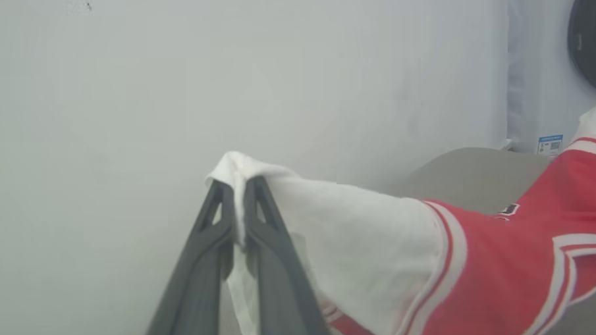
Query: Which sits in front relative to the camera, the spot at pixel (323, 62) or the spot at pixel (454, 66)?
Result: the spot at pixel (323, 62)
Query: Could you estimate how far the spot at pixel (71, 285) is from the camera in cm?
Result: 48.7 cm
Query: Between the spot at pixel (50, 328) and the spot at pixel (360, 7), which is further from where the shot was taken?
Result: the spot at pixel (360, 7)
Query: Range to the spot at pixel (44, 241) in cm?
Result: 44.9 cm
